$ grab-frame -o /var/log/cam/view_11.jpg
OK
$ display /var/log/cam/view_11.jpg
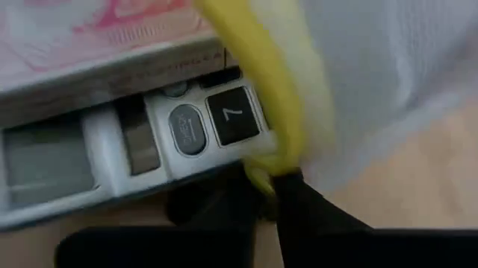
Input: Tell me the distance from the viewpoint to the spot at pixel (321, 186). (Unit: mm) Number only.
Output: 131
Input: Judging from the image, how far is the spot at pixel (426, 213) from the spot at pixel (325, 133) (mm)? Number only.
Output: 73
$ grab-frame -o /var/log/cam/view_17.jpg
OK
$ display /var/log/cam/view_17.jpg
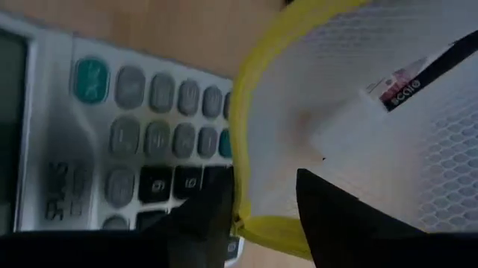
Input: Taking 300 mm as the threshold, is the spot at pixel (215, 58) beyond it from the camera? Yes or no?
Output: no
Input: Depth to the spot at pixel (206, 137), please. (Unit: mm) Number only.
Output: 136
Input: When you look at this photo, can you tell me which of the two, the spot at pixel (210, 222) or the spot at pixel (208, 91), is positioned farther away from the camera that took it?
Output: spot at pixel (208, 91)
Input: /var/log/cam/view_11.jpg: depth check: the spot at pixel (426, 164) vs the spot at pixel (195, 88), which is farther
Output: spot at pixel (426, 164)
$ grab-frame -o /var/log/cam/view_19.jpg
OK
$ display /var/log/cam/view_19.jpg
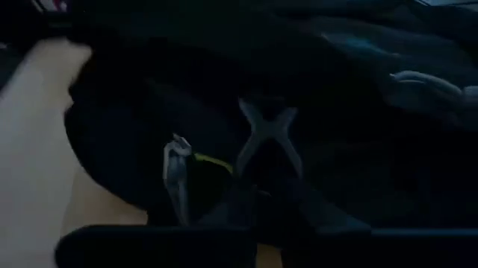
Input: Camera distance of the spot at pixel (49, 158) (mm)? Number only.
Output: 246
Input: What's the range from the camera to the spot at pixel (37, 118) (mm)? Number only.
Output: 284
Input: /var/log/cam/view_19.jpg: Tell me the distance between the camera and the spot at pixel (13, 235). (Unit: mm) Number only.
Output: 196
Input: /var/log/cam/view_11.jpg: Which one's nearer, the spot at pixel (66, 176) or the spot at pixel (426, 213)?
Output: spot at pixel (66, 176)
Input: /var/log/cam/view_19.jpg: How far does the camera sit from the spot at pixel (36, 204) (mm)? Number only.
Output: 214
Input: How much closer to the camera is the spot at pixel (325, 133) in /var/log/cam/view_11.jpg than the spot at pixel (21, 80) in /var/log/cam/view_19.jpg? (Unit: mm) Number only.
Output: 197
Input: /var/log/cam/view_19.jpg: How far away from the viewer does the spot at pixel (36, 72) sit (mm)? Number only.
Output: 344
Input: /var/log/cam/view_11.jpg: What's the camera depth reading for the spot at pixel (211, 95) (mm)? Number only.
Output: 92
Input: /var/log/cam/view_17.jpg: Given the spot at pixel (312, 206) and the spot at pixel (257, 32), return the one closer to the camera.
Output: spot at pixel (312, 206)
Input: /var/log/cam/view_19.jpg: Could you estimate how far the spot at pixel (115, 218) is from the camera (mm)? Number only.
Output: 207
